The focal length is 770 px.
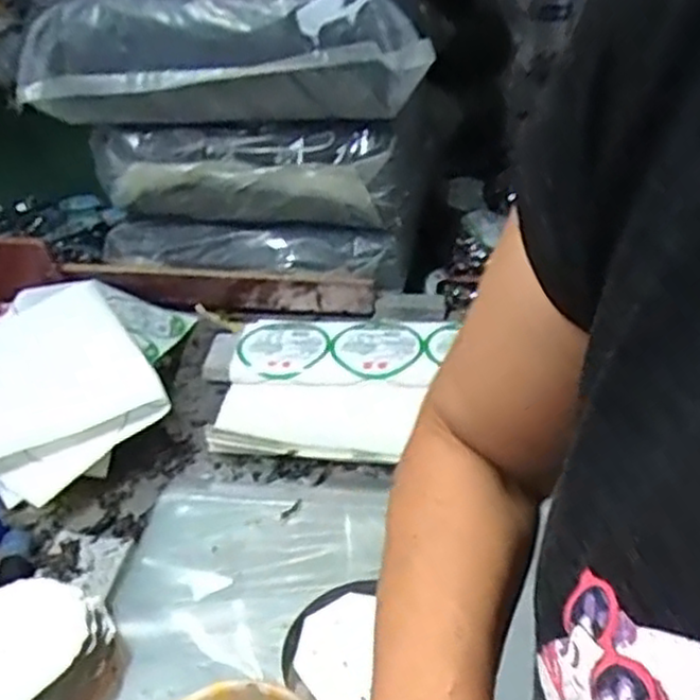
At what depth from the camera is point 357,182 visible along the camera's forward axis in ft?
4.640

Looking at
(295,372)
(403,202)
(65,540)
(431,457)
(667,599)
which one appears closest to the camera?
(667,599)

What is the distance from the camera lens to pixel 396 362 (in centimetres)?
131.3

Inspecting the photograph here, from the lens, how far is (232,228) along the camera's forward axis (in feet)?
4.911

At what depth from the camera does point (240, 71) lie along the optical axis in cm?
129.6

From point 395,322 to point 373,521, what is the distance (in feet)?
1.514

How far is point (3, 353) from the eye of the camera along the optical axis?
1.521m

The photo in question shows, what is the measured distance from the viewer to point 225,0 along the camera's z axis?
1.258m

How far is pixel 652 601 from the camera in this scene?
228 mm

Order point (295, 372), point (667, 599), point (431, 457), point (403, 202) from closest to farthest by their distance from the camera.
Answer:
point (667, 599) → point (431, 457) → point (295, 372) → point (403, 202)

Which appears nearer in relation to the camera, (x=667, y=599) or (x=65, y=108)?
(x=667, y=599)

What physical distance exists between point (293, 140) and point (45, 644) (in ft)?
2.966

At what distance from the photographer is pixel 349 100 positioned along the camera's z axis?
4.266 ft

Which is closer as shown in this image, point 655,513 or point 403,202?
point 655,513

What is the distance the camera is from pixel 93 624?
83.0cm

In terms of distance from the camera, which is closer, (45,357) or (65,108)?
(65,108)

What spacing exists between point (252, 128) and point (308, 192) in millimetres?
144

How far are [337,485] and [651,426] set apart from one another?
3.010ft

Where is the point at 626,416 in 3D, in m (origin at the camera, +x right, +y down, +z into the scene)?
(0.087, 0.021, 0.241)

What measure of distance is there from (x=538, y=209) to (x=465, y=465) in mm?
145

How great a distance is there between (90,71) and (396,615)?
4.127 feet

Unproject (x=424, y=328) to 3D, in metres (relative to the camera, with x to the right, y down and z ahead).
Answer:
(0.137, -0.039, 1.410)

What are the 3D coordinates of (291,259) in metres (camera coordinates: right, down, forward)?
(-0.114, -0.175, 1.515)
